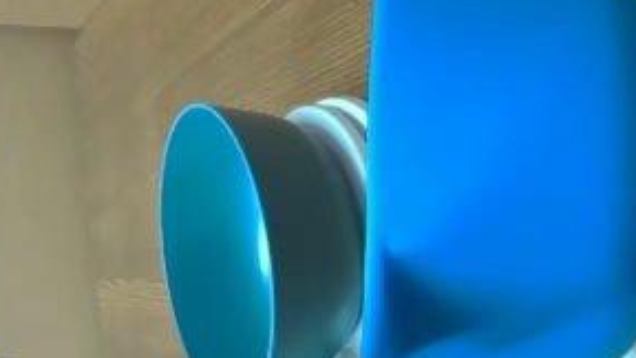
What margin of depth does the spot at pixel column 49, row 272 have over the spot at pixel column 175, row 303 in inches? The gap is 24.9 inches.
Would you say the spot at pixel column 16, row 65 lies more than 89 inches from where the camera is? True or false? False
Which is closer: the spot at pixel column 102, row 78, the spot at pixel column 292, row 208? The spot at pixel column 292, row 208 is closer to the camera.
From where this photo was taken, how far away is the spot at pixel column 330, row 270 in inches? Looks like 13.6 inches.
